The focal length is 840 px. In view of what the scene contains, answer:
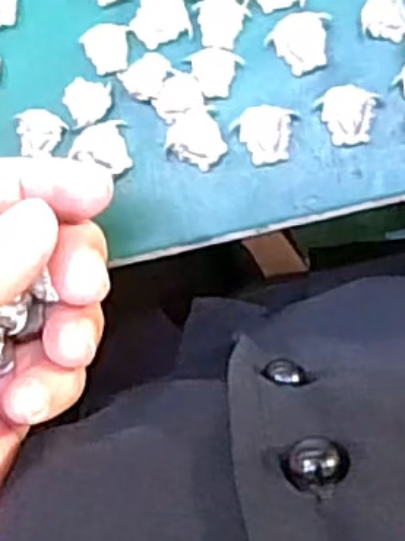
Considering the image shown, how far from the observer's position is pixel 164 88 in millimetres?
250

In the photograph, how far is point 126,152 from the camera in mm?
254

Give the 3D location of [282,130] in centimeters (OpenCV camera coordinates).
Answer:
(2.4, -4.1, 24.6)

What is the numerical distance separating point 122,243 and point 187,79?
0.05 m

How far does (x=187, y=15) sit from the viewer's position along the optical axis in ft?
0.82

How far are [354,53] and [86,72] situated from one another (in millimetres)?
81

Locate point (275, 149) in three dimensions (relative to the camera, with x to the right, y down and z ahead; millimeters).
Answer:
(22, -36, 246)

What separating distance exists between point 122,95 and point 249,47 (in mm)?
41

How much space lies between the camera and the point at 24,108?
0.26 meters

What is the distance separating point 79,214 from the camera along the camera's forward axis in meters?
0.21

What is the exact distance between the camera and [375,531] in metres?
0.14

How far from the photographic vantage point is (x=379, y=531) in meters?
0.14

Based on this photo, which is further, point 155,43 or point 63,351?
point 155,43

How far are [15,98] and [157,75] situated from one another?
45 millimetres

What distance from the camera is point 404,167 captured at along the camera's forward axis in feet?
0.81

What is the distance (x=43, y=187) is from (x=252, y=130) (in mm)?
68

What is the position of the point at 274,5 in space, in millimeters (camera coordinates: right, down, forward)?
(22, -80, 248)

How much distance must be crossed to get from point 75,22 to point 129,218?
64mm

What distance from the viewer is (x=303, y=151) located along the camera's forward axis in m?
0.25
